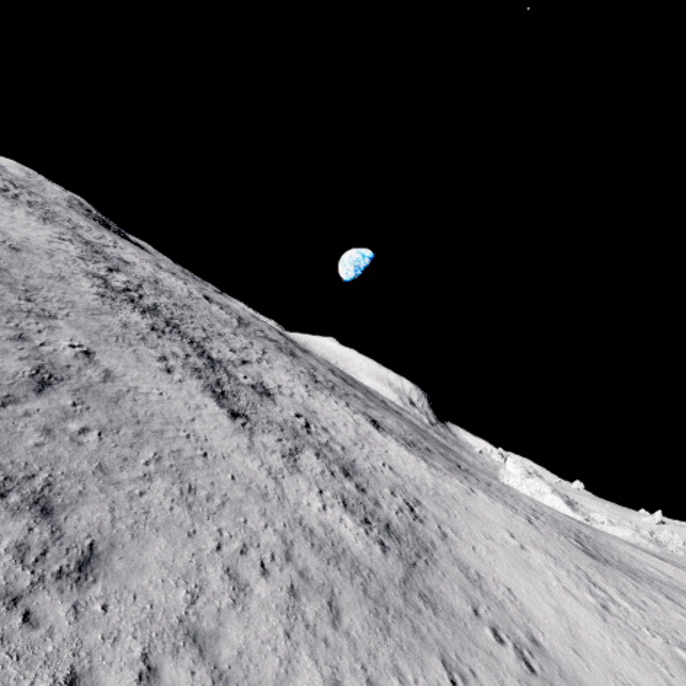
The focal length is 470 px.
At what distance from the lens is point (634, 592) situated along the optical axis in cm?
2529

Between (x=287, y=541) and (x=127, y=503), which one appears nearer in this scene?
(x=127, y=503)

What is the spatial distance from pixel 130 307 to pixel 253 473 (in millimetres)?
17559

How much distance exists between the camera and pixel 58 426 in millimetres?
12668

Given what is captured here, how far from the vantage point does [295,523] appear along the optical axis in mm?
14345

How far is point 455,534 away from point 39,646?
700 inches

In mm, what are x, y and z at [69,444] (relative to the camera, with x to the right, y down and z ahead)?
(-6901, 2658, 12163)

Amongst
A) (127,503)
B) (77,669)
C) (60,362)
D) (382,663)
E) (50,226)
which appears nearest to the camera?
(77,669)

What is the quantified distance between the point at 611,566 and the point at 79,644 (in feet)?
109

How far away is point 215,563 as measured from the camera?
10679 millimetres

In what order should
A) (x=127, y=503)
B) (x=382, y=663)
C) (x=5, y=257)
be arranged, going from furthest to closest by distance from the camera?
(x=5, y=257) > (x=127, y=503) > (x=382, y=663)

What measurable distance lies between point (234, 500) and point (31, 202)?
51792 mm

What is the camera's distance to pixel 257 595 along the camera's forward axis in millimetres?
10347

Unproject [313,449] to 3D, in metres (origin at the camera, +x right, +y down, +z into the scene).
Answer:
(-1.38, 5.30, 22.25)

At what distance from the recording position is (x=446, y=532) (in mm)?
20536

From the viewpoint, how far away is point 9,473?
33.0ft

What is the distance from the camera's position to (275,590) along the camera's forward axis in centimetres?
1079

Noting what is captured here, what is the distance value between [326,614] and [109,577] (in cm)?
505

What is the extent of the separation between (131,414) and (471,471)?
37022 millimetres

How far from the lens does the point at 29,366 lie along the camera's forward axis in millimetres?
14852

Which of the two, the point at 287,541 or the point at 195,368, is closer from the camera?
the point at 287,541

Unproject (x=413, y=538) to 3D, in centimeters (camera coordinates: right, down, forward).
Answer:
(289, 802, 1798)

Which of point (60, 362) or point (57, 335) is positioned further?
point (57, 335)
